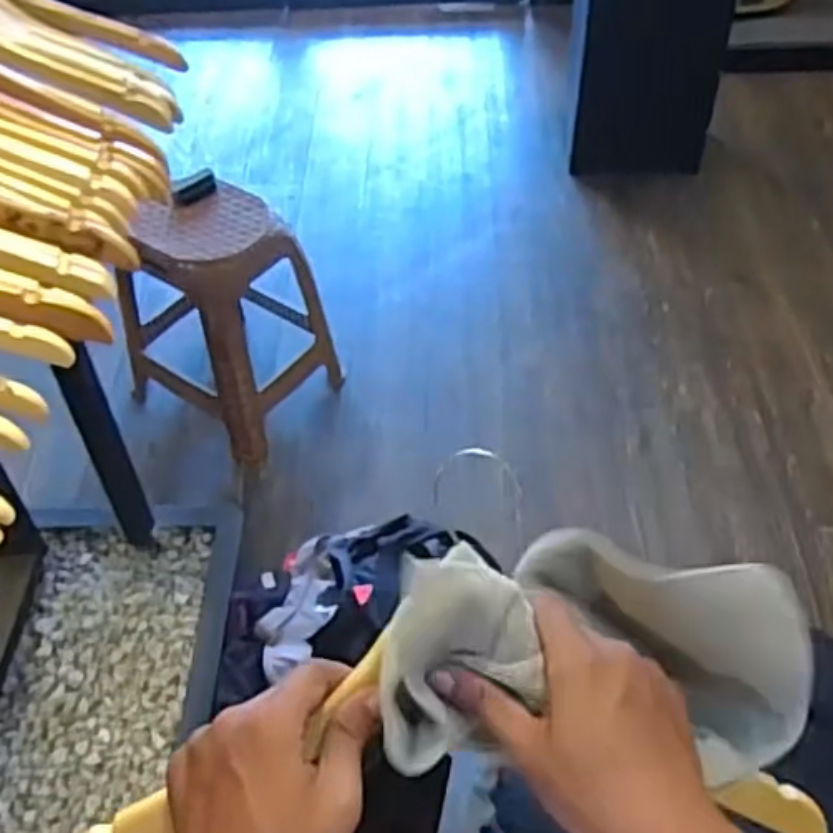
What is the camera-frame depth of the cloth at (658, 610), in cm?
49.5
